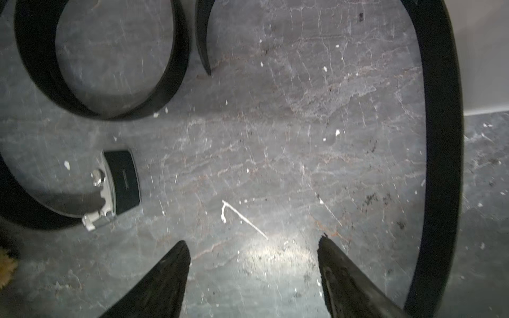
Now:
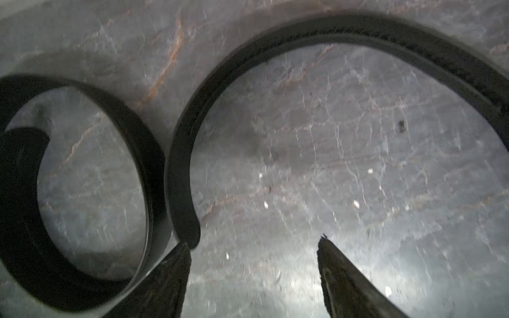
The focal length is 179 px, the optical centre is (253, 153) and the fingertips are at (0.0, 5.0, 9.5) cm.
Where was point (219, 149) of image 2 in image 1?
[231, 17]
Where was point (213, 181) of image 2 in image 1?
[223, 41]
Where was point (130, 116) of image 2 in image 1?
out of view
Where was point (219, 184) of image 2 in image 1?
[227, 44]
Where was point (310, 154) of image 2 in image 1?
[298, 29]
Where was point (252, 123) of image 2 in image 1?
[259, 0]
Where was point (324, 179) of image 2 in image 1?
[306, 48]
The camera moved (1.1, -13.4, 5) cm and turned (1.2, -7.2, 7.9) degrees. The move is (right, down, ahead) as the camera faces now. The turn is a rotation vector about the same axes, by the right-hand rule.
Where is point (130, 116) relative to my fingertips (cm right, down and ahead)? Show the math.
In image 1: out of view, so can't triangulate
Estimated depth ~ 15.5 cm
Right of the camera ~ -10.7 cm
Down from the camera ~ -3.0 cm
Offset = (right, down, depth) - fingertips = (-10.7, -3.0, 15.5) - (0.0, 5.0, 9.5) = (-10.7, -8.0, 6.0) cm
Would closing now pinch that exact spot? no
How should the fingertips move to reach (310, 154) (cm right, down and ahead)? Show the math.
In image 1: (298, 29)
Lens distortion: small
With the camera's turn undone = (298, 29) rotated by (-1.2, 7.2, -7.9) degrees = (304, 24)
Parallax in y = 24 - 154 = -130 px
Pixels from centre = 24 - 153 = -129 px
Depth = (focal length * move down - pixels from centre * move ahead) / parallax = (179 * (-13.4) - (-129) * 5) / (-130) = (-2398.6 - (-645)) / (-130) = -1753.6 / (-130) = 13.5 cm
Right of the camera = (x - centre x) * depth / focal length = (310 - 253) * 13.5 / 179 = 4.3 cm
Down from the camera = (y - centre y) * depth / focal length = (154 - 153) * 13.5 / 179 = 0.1 cm
Offset = (right, down, depth) - fingertips = (4.3, 0.1, 13.5) - (0.0, 5.0, 9.5) = (4.3, -4.9, 4.0) cm
Would closing now pinch that exact spot? no
